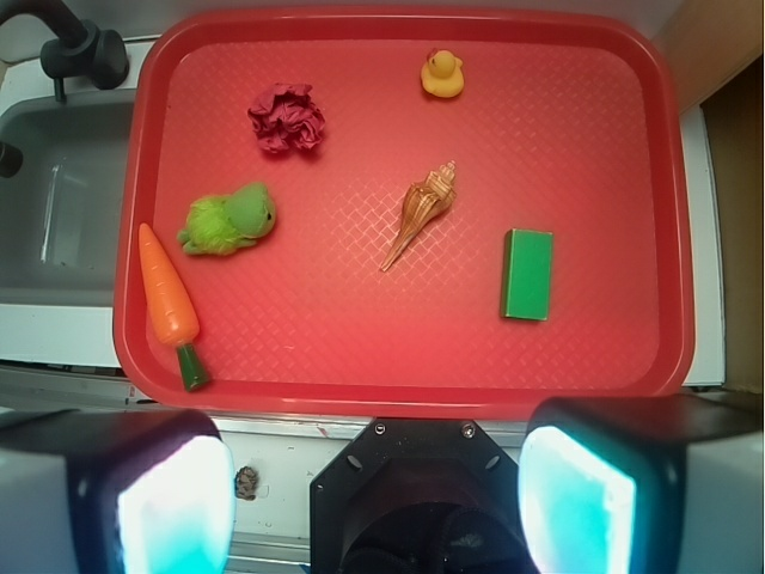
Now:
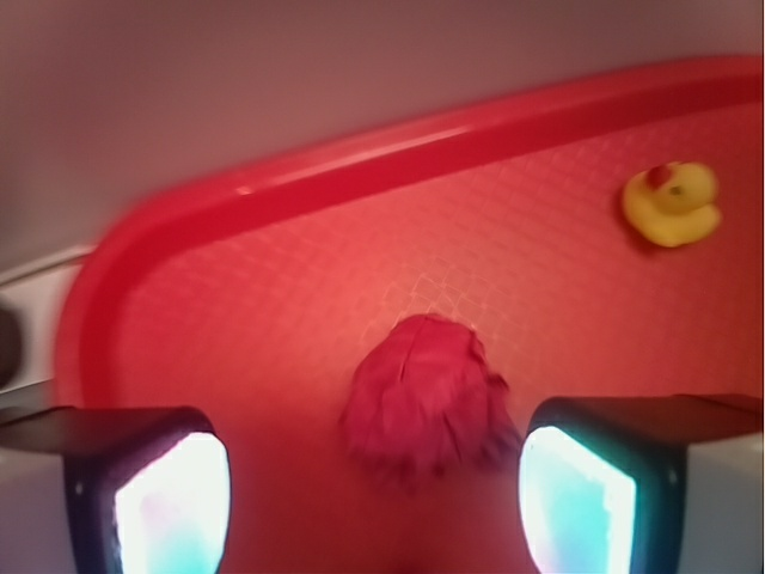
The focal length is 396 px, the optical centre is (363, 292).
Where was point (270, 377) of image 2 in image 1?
[223, 103]
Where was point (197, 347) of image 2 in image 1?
[195, 83]
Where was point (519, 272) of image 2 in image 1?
[353, 89]
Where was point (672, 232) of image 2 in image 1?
[437, 86]
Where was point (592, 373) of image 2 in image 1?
[367, 141]
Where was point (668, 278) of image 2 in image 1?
[427, 113]
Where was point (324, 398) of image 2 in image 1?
[243, 118]
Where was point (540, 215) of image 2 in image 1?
[375, 67]
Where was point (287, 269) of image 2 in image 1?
[247, 60]
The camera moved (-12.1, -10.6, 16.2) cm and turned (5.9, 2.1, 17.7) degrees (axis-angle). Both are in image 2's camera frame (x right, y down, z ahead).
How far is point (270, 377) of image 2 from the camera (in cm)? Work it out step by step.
In image 1: (223, 103)
Lens distortion: small
With the camera's turn undone = (223, 103) rotated by (-5.9, -2.1, -17.7) degrees = (168, 199)
Parallax in y = 199 - 377 = -178 px
Pixels from centre = 199 - 292 = -93 px
Depth = (focal length * move down - pixels from centre * move ahead) / parallax = (396 * (-10.6) - (-93) * 16.2) / (-178) = (-4197.6 - (-1506.6)) / (-178) = -2691 / (-178) = 15.1 cm
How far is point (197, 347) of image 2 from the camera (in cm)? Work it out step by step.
In image 1: (195, 83)
Lens distortion: too large to triangulate
Depth by eye: about 15.0 cm
